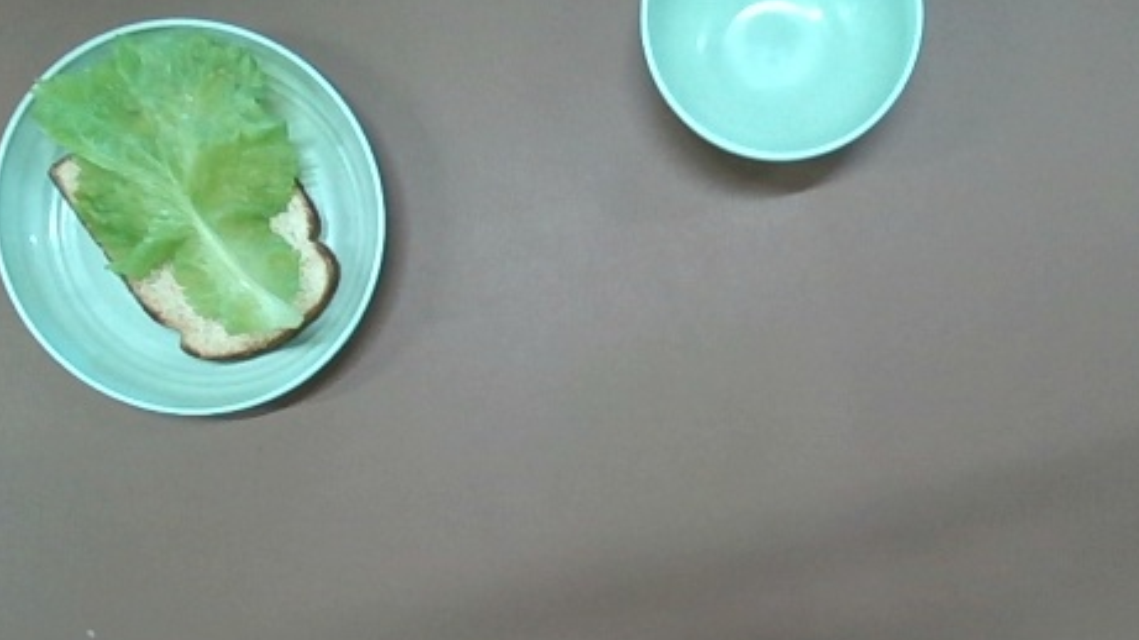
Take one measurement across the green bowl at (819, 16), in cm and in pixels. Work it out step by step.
Physical span ≈ 13.5 cm
Endpoints: (641, 16), (922, 16)
Span in the image = 922 − 641 = 281 px
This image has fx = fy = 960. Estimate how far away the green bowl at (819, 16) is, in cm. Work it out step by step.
Distance from the camera = focal length × physical span / span in the image = 960 × 13.5 / 281 = 46.1 cm
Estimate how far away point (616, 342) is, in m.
0.517
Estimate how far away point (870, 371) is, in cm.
52.0
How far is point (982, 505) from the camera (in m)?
0.526
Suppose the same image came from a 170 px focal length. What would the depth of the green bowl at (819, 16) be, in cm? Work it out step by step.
Distance from the camera = focal length × physical span / span in the image = 170 × 13.5 / 281 = 8.2 cm
